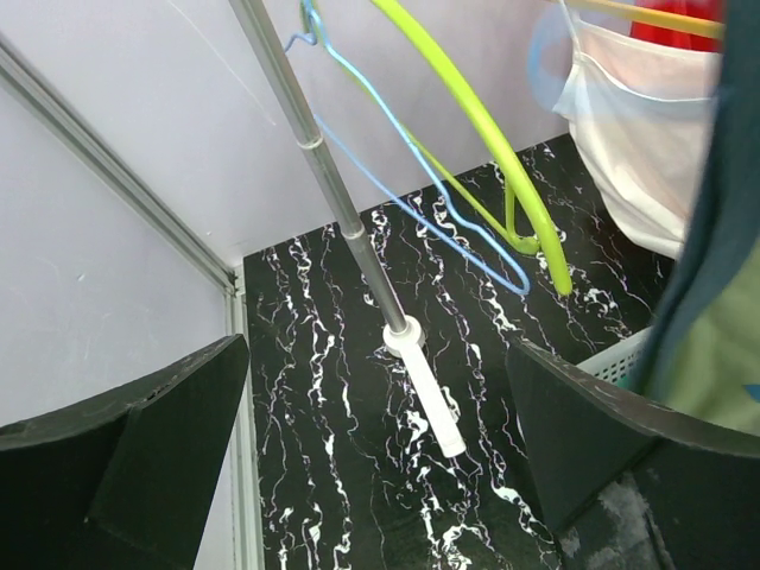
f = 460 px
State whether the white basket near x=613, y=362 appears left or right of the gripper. Right.
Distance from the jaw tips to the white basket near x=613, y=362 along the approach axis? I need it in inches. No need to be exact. 7 inches.
